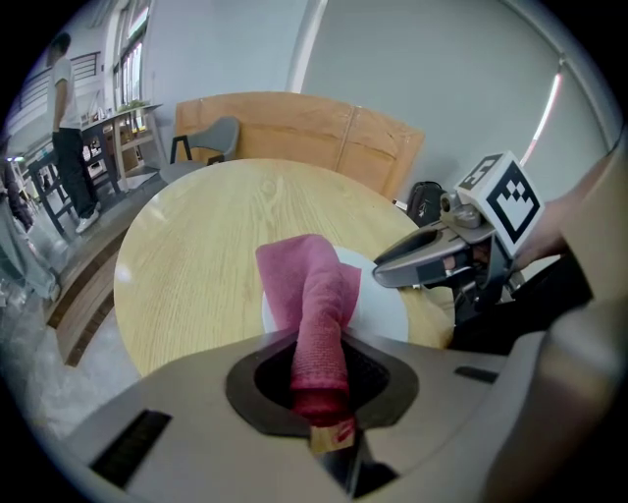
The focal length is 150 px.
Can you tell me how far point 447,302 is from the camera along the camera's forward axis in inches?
7.73

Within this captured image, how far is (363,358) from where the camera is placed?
0.063 m

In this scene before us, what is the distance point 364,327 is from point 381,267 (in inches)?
2.81

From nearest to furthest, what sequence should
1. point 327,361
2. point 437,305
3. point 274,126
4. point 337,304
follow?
point 327,361
point 337,304
point 437,305
point 274,126

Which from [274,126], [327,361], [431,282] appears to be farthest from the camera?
[274,126]

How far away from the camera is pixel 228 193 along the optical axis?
24.3 cm

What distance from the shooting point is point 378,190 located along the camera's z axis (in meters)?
0.852

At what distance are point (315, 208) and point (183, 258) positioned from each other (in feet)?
0.731

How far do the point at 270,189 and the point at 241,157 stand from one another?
1.019 m

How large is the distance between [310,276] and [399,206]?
50.00 inches

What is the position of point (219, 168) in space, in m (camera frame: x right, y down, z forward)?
(-0.240, -0.210, 0.304)

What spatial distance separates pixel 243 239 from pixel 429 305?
28.0 centimetres

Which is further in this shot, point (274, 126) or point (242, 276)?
point (274, 126)

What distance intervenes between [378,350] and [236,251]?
0.170 meters

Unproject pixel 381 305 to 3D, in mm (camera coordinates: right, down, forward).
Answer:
(75, 60, 154)

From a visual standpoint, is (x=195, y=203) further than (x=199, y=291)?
Yes

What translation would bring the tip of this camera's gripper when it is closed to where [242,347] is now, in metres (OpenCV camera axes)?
(-0.047, -0.002, -0.043)

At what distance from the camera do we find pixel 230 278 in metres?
0.141

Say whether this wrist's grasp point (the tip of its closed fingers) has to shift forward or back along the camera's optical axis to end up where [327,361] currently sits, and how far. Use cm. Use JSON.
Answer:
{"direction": "back", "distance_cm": 4.7}

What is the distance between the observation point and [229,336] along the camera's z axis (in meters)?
0.105

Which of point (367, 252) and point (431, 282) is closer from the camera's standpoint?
point (431, 282)

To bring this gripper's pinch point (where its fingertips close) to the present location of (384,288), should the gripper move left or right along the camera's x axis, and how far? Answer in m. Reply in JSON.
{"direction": "right", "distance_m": 0.078}

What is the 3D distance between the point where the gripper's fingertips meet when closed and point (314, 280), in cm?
3.3

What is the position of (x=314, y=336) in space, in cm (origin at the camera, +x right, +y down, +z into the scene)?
(0.0, 4.7, 7.6)

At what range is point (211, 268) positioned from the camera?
0.142m

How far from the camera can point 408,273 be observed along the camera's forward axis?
0.143m

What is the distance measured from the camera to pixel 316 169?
0.445m
